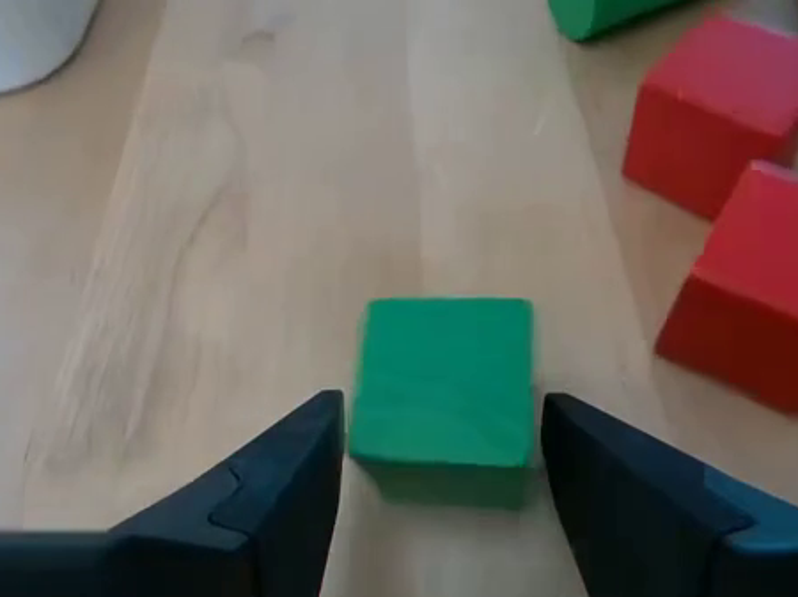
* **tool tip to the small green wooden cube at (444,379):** 1.9 centimetres
